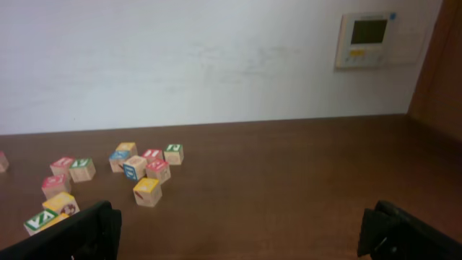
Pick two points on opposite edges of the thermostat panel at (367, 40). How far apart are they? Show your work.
Real size ~ 13.1 cm
Edges: (338, 40), (389, 40)
Size in the image = 389 - 338 = 51 px
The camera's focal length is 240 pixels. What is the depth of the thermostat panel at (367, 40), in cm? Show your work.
Depth = focal length * real size / size in the image = 240 * 13.1 / 51 = 61.6 cm
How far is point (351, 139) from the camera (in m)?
0.552
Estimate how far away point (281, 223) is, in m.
0.332
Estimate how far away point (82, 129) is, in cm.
62.5
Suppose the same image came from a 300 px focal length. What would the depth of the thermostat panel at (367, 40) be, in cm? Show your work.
Depth = focal length * real size / size in the image = 300 * 13.1 / 51 = 77.1 cm
